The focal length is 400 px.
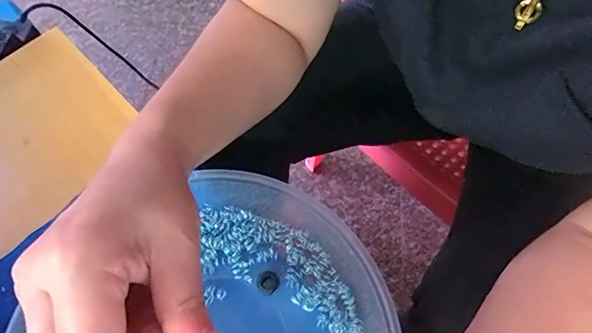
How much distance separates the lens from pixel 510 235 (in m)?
0.325

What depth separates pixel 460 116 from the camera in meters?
0.297

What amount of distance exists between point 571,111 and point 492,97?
5.3 cm

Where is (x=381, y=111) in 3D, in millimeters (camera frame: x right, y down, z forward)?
(97, -62, 456)

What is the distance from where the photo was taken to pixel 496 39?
250mm

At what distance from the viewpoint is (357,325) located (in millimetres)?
260

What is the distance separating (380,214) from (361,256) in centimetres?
59.7

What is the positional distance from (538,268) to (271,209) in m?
0.176

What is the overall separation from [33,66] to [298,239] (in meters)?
0.348

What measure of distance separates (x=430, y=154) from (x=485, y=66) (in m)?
0.313

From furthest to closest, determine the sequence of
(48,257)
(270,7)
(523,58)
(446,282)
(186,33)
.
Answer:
(186,33), (446,282), (270,7), (523,58), (48,257)

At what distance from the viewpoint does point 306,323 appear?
0.268 m

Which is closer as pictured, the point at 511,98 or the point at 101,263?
the point at 101,263

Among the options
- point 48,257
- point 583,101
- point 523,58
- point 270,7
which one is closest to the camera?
point 48,257

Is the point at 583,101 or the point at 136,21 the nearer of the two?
the point at 583,101

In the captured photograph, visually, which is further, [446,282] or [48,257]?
[446,282]

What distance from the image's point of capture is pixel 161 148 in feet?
0.667

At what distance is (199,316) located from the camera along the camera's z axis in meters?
0.154

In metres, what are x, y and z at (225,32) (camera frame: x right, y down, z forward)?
(-0.055, -0.105, 0.315)

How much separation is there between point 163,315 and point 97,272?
0.100ft

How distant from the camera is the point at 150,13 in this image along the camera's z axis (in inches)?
48.21

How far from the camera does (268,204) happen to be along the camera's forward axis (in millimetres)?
292

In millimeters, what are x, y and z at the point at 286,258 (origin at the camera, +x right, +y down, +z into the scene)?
(-6, 65, 285)
